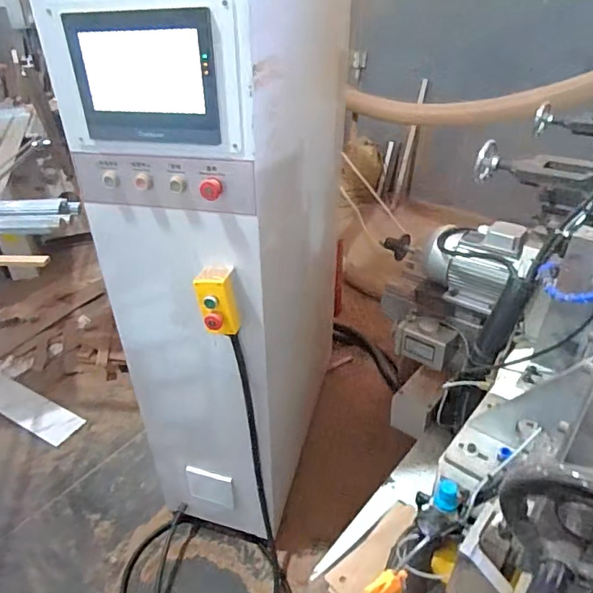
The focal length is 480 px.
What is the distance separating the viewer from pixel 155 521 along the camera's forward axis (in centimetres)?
163.2

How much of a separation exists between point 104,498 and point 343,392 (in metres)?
1.017

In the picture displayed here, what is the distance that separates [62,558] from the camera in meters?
1.538

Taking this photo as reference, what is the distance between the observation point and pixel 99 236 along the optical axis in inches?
40.90

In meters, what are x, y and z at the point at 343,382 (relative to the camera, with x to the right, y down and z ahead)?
(0.193, 0.370, 2.056)

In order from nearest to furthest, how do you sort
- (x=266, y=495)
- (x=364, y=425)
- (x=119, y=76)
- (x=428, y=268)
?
(x=119, y=76) < (x=428, y=268) < (x=266, y=495) < (x=364, y=425)

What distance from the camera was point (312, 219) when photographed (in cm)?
144.8

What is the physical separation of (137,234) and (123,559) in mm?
1121

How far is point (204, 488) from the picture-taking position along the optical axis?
144.0cm

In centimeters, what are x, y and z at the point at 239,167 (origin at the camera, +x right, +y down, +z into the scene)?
(-10.6, -23.5, 87.3)

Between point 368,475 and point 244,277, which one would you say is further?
point 368,475

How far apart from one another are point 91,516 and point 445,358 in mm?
1256

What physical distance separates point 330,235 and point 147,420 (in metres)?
0.888

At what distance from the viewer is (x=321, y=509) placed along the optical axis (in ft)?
5.313

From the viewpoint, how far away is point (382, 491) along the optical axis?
1.359 meters

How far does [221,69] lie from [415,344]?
2.745 ft

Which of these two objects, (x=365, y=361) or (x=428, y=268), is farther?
(x=365, y=361)

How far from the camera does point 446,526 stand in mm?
803

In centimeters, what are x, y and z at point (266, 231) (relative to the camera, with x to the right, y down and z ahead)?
(-6.4, -13.4, 98.9)

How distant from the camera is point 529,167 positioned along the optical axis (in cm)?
105.8

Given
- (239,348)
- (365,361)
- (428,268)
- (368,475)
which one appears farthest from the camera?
(365,361)

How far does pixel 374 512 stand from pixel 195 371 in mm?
617
